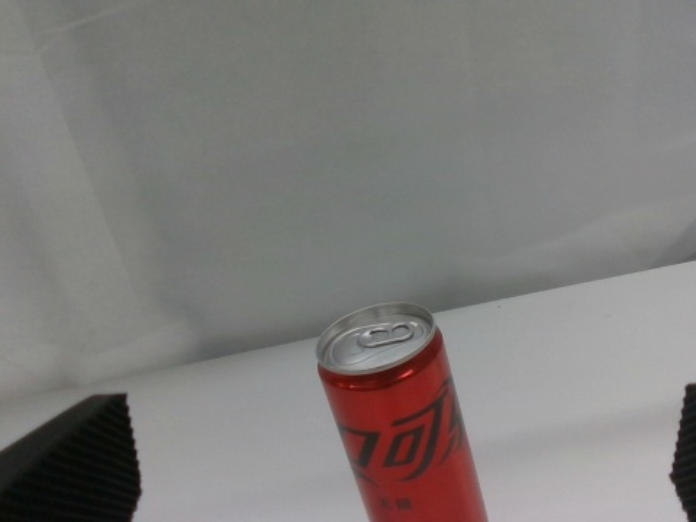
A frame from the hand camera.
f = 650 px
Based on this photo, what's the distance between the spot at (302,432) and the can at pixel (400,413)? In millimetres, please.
Approximately 248 millimetres.
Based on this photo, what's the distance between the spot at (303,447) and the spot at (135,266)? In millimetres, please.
Approximately 249 millimetres.
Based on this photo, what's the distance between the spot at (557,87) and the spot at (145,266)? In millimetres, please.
Approximately 397 millimetres.
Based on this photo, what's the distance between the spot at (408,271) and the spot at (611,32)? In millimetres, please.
Approximately 266 millimetres.
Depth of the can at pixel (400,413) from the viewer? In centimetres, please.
Depth: 25.9 centimetres.
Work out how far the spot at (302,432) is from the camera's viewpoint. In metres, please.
Approximately 0.491 metres.
